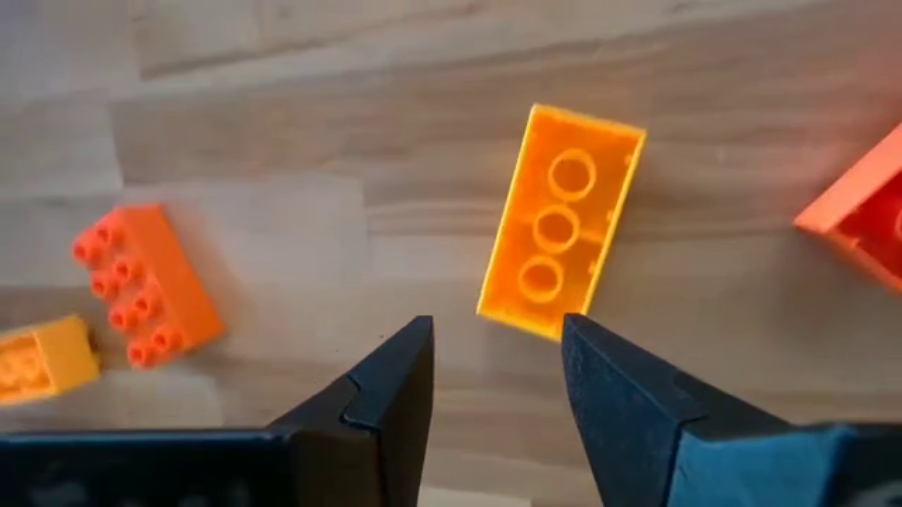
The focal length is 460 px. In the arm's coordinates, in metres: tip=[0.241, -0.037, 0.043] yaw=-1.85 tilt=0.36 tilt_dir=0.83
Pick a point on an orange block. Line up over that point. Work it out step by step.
Orange block: at (145, 282)
Going straight down, the gripper lands at: (528, 295)
Offset right in the picture ~ -0.155 m
Offset up in the picture ~ -0.009 m (measured parallel to the ground, though from here the point appears above the landing spot)
Picture right, in the arm's axes = (cos(yaw), sin(yaw)) = (cos(-1.85), sin(-1.85)) = (-0.276, -0.961)
Picture up, in the arm's axes = (-sin(yaw), cos(yaw)) = (0.961, -0.276)
Move = offset right * picture right + offset up * picture up = -0.155 * (-0.276, -0.961) + (-0.009) * (0.961, -0.276) = (0.034, 0.151) m
Target = tip + move = (0.241, -0.037) + (0.034, 0.151) = (0.275, 0.114) m
Distance to move = sqrt(0.034**2 + 0.151**2) = 0.155 m
Lined up before moving (within 0.02 m)? 0.155 >= 0.02, so no
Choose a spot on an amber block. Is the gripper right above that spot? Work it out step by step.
Amber block: at (560, 223)
Going straight down, the gripper lands at: (528, 295)
Offset right in the picture ~ 0.008 m
Offset up in the picture ~ 0.022 m
Picture right, in the arm's axes = (cos(yaw), sin(yaw)) = (cos(-1.85), sin(-1.85)) = (-0.276, -0.961)
Picture up, in the arm's axes = (-sin(yaw), cos(yaw)) = (0.961, -0.276)
Move = offset right * picture right + offset up * picture up = 0.008 * (-0.276, -0.961) + 0.022 * (0.961, -0.276) = (0.019, -0.014) m
Target = tip + move = (0.241, -0.037) + (0.019, -0.014) = (0.260, -0.051) m
Distance to move = sqrt(0.019**2 + (-0.014)**2) = 0.024 m
Lined up (within 0.02 m)? 0.024 >= 0.02, so no
